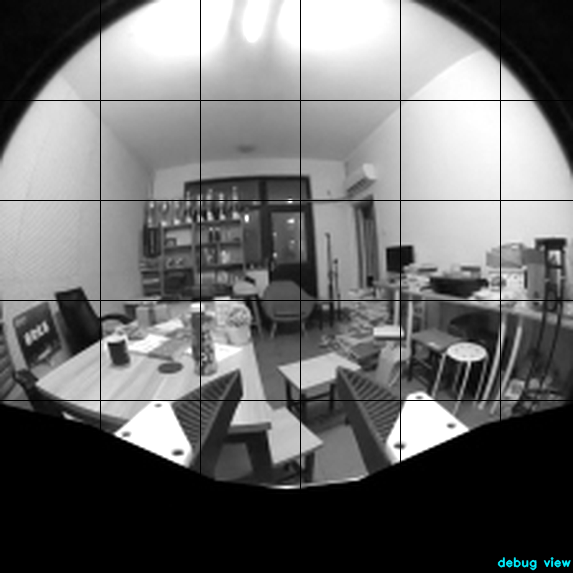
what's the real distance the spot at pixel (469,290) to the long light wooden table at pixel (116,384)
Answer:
about 1999 mm
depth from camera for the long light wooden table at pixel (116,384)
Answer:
about 445 mm
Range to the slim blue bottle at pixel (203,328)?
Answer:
about 606 mm
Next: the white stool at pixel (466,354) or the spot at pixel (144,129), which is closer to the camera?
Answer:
the white stool at pixel (466,354)
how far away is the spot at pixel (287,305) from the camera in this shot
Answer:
about 3113 mm
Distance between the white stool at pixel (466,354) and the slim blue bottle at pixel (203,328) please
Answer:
about 1496 mm
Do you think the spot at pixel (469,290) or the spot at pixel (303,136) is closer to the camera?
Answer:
the spot at pixel (469,290)
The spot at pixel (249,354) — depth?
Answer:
about 772 mm
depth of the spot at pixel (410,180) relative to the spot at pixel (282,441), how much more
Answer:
about 1428 mm
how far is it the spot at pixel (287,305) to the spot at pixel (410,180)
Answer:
about 2332 mm
